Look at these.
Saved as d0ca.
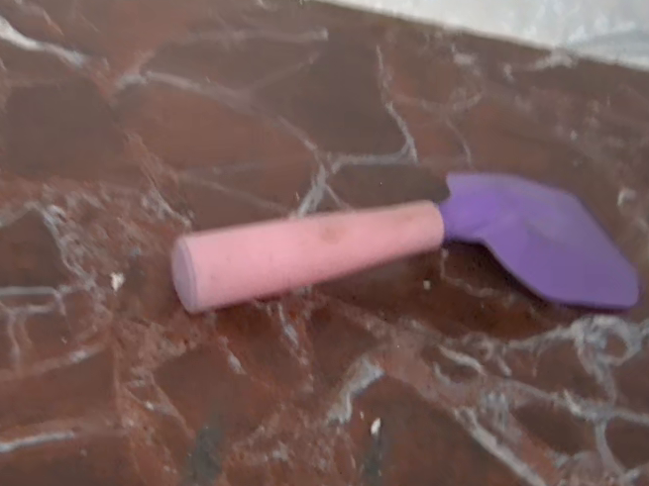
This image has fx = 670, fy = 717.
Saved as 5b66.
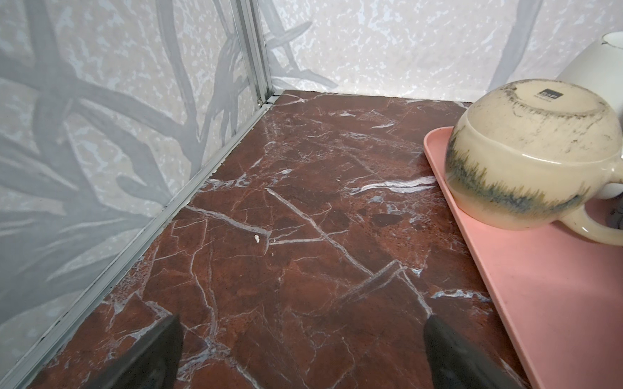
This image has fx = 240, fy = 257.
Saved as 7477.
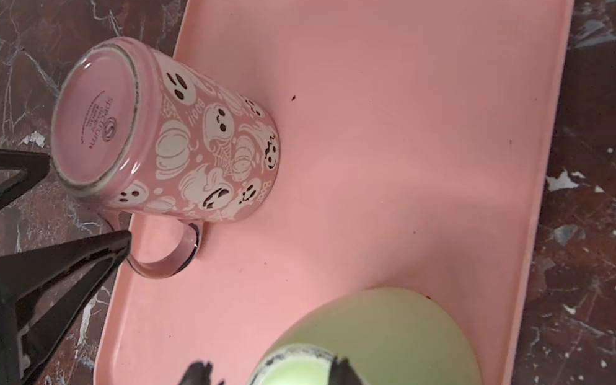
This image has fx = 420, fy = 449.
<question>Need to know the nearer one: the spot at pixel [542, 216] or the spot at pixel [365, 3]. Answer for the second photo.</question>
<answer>The nearer one is the spot at pixel [542, 216].</answer>
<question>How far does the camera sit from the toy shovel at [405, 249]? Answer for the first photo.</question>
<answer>Estimated at 260 millimetres.</answer>
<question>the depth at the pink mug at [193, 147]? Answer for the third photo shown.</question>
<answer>It's about 213 millimetres away.</answer>
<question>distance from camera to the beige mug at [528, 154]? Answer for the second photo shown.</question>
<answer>The depth is 159 millimetres.</answer>
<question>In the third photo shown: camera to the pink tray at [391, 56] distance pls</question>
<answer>258 millimetres, roughly.</answer>
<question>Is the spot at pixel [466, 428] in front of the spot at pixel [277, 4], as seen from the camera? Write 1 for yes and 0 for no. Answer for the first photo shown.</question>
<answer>1</answer>
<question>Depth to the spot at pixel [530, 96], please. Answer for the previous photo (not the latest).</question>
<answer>172 millimetres.</answer>
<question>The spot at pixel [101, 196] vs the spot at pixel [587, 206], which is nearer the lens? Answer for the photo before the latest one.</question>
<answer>Closer: the spot at pixel [587, 206]</answer>
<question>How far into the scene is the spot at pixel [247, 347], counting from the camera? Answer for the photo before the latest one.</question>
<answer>That's 163 millimetres.</answer>
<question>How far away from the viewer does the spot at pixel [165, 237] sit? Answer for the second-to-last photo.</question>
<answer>230 millimetres, roughly.</answer>
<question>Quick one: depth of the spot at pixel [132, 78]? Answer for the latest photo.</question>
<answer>It's roughly 191 millimetres from the lens.</answer>
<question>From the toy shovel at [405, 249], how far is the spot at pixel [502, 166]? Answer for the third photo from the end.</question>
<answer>I'd say 118 millimetres.</answer>
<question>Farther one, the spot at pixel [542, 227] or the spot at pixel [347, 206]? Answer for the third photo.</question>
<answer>I think the spot at pixel [347, 206].</answer>
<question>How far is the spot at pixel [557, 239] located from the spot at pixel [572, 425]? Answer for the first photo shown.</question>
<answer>Close to 71 millimetres.</answer>
